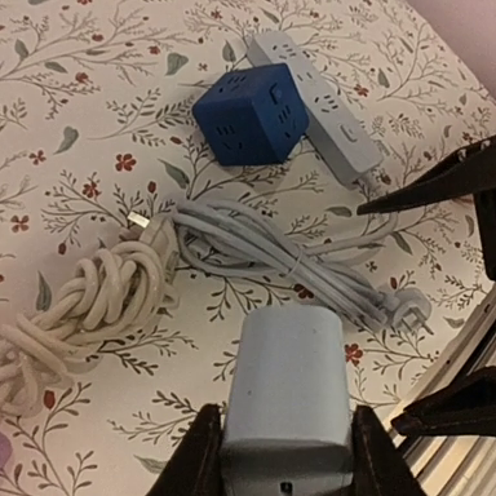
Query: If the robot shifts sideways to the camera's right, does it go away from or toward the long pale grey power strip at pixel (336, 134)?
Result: toward
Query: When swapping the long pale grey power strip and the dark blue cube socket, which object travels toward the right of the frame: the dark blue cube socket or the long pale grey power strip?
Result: the dark blue cube socket
